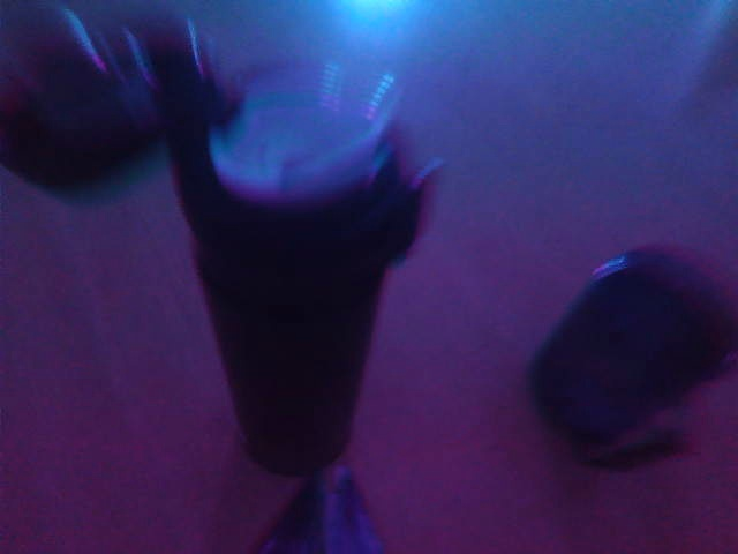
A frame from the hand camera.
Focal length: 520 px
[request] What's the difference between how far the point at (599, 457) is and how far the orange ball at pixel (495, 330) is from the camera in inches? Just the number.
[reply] can't see any orange ball
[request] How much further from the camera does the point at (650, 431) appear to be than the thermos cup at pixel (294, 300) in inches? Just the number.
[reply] 6.9
